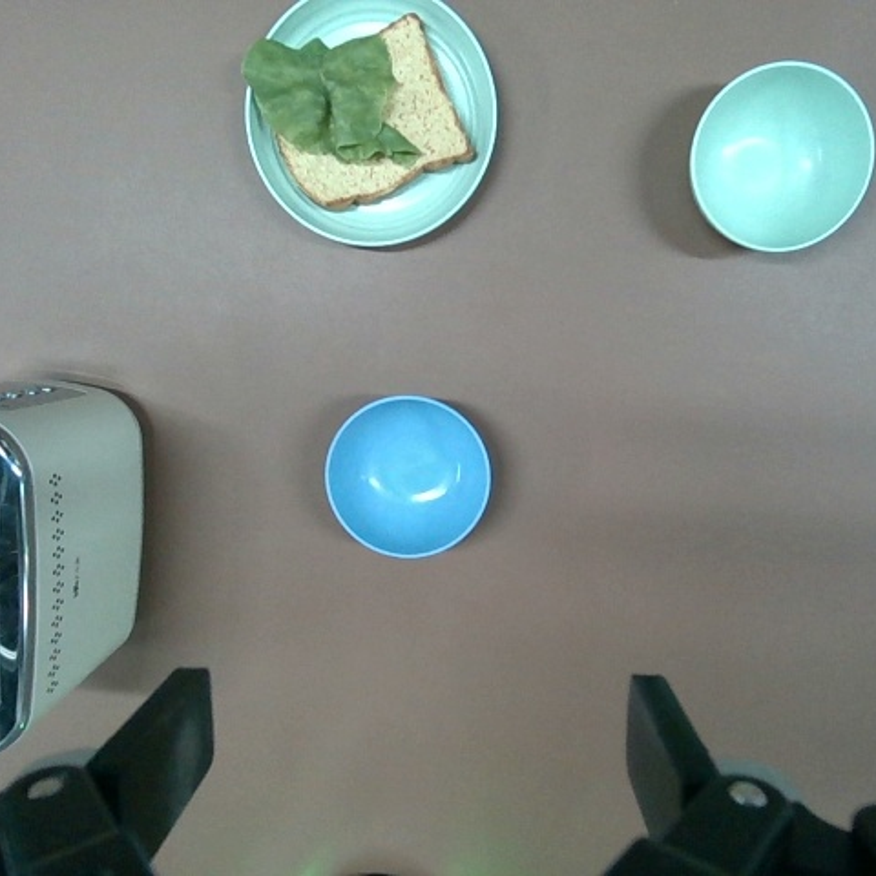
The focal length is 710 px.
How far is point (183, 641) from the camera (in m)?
0.67
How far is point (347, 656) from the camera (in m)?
0.66
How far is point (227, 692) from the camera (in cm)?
67.3
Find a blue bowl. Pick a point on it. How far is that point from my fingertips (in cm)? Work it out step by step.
Where the fingertips would meet: pixel (421, 713), depth ~ 16.4 cm
Blue bowl: pixel (409, 469), depth ~ 61.6 cm
Ahead = object depth - fingertip depth = 61.6 - 16.4 = 45.2 cm
Right of the fingertips ~ -3.8 cm
Down from the fingertips ~ -4.1 cm
Straight-line distance = sqrt(ahead**2 + right**2 + down**2) = sqrt(45.2**2 + (-3.8)**2 + (-4.1)**2) = 45.5 cm
